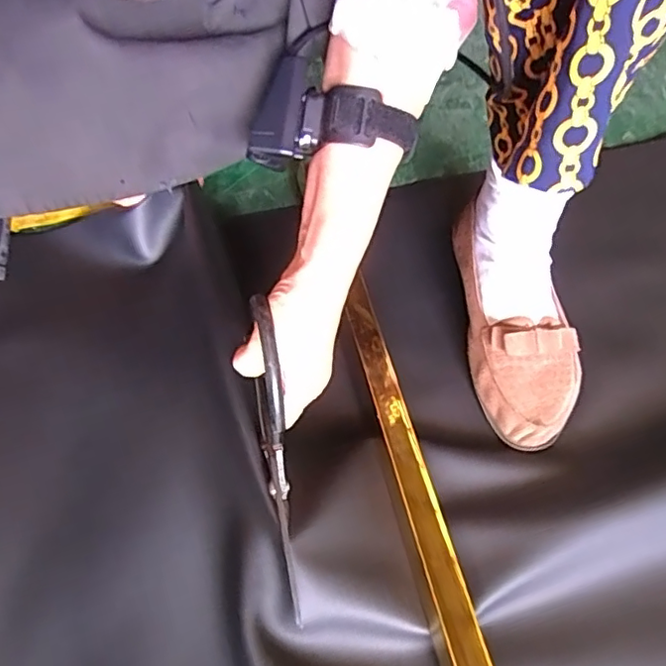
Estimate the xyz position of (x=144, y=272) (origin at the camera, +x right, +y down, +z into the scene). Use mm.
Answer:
(-179, -58, 551)

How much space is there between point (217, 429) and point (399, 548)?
0.165m

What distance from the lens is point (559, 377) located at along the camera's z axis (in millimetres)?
481

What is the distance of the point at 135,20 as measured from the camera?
1.165ft

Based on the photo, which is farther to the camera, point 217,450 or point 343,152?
point 217,450

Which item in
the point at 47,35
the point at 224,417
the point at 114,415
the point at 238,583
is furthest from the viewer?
the point at 114,415

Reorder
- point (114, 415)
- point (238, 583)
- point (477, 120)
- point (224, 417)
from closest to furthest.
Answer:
1. point (238, 583)
2. point (224, 417)
3. point (114, 415)
4. point (477, 120)

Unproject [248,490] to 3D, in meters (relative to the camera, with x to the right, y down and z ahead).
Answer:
(-0.061, 0.114, 0.420)

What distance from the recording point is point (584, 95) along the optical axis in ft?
0.960

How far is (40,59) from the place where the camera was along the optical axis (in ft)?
1.069

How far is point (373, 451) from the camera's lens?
46.8 centimetres

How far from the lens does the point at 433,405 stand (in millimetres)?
520

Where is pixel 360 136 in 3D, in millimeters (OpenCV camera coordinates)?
(17, -124, 364)

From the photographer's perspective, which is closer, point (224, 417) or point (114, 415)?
point (224, 417)

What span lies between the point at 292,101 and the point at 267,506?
0.276 m

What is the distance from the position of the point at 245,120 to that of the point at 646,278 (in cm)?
45.6

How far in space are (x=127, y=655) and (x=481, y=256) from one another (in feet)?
1.381

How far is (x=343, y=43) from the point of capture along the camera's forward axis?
14.57 inches

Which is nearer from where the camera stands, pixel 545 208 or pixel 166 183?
pixel 166 183

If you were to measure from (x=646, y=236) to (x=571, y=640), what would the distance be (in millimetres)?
417

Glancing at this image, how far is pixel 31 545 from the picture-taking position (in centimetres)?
46.8

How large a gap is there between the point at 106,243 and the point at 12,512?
10.22 inches

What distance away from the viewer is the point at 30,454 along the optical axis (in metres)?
0.507
